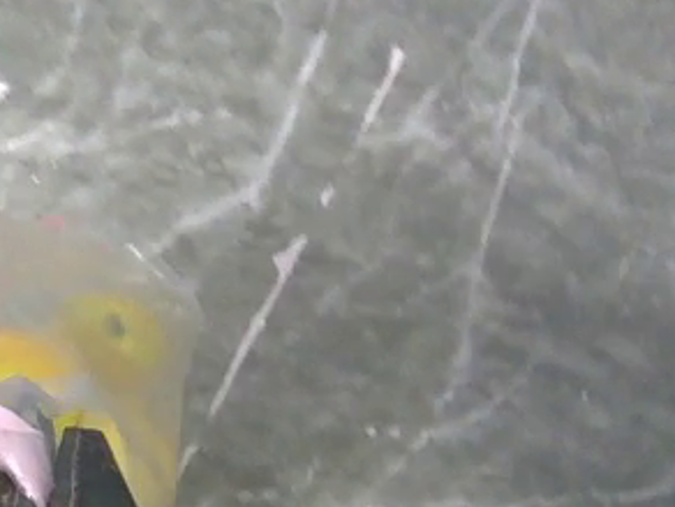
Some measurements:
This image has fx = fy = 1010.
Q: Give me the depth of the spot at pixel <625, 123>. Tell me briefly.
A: I'd say 21.2 inches.
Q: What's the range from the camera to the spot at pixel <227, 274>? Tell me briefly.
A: I'd estimate 19.5 inches.
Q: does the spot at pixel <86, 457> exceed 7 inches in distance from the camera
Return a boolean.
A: false
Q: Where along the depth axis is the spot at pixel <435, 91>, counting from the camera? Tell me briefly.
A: About 21.0 inches from the camera.
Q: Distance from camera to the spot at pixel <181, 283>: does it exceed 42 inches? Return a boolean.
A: false
